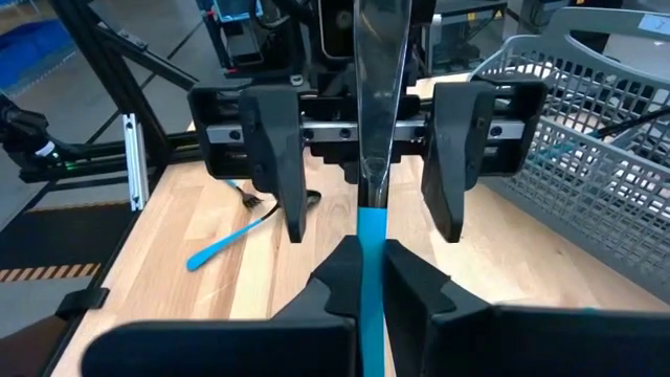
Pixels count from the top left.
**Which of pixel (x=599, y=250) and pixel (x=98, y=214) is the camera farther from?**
Pixel (x=98, y=214).

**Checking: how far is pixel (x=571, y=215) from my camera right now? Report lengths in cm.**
36.0 cm.

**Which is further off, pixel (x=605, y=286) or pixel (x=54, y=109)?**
Pixel (x=54, y=109).

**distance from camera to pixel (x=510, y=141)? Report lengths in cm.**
18.5 cm.

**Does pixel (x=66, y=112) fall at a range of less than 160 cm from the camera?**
No.

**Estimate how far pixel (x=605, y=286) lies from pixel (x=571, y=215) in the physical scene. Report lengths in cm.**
7.6 cm.

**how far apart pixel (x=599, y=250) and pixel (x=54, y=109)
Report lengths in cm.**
372.9 cm.

